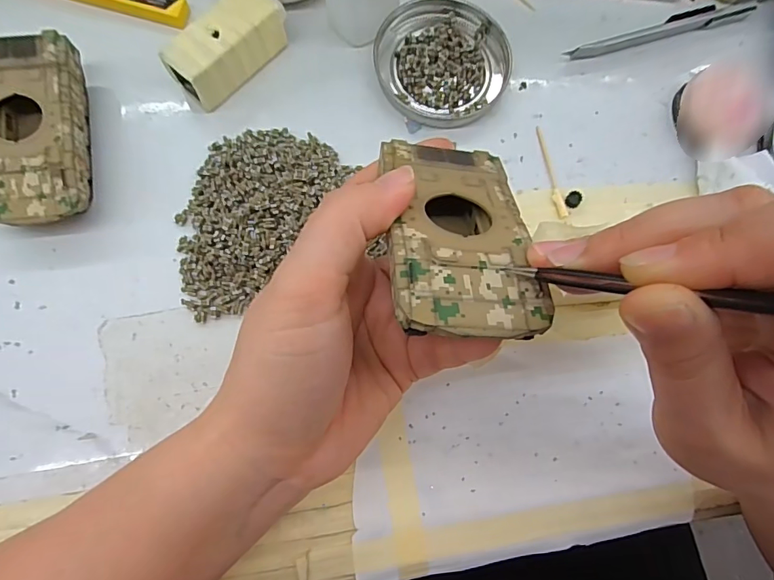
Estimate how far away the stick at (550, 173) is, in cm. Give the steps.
Edge pixels: (535, 129), (566, 220)
Actual size across the line of sight: about 5.6 cm
Apparent size = sqrt((566 - 535)^2 + (220 - 129)^2) = 96 px
Focal length: about 450 px
Distance = focal length * actual size / apparent size = 450 * 5.6 / 96 = 26.2 cm
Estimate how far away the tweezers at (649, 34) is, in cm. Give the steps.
Edge pixels: (564, 55), (757, 4)
Actual size across the line of sight: about 12.6 cm
Apparent size = sqrt((757 - 564)^2 + (55 - 4)^2) = 200 px
Distance = focal length * actual size / apparent size = 450 * 12.6 / 200 = 28.4 cm
